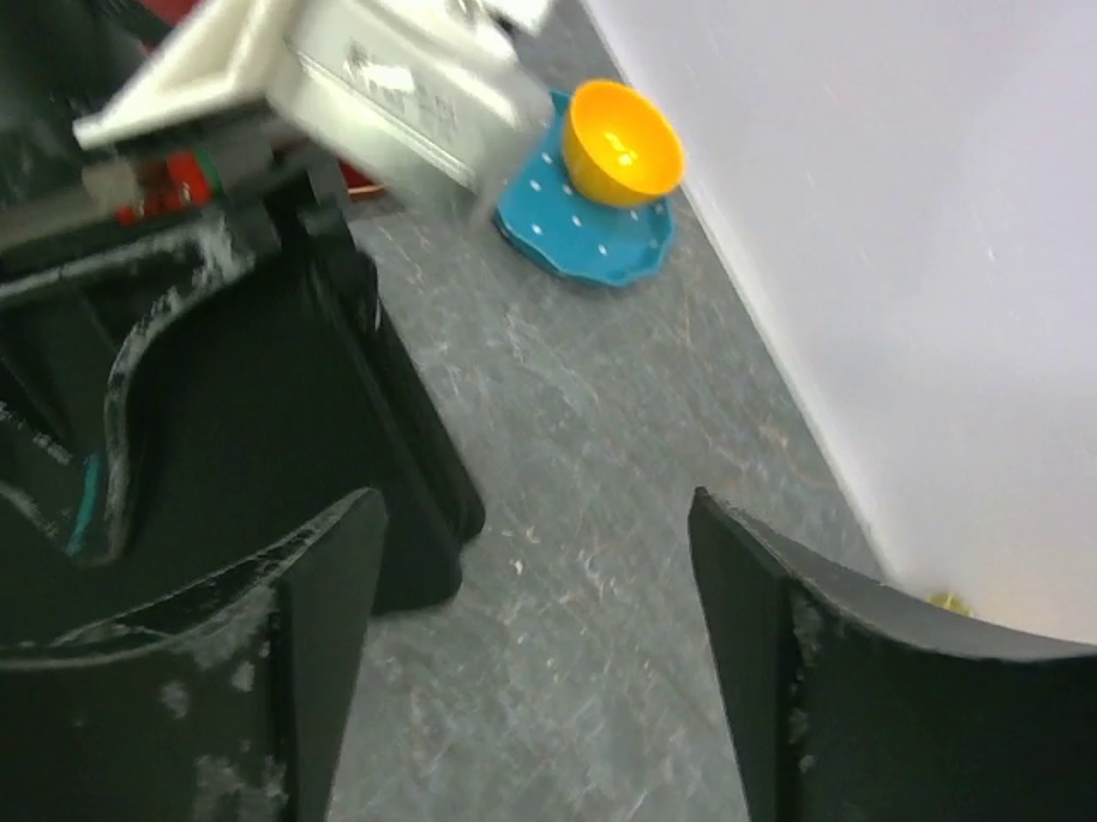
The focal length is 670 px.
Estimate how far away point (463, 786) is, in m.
0.382
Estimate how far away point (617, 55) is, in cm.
70.9
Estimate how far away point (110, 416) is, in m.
0.154
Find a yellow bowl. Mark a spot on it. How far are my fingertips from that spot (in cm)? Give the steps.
Where the fingertips would meet: at (536, 506), depth ≈ 14.9 cm
Yellow bowl: at (623, 149), depth ≈ 58.8 cm
Ahead = object depth − fingertip depth = 58.8 − 14.9 = 43.9 cm
Right of the fingertips ≈ 7.0 cm
Down from the fingertips ≈ -25.2 cm
Distance = √(ahead² + right² + down²) = √(43.9² + 7.0² + (-25.2)²) = 51.1 cm
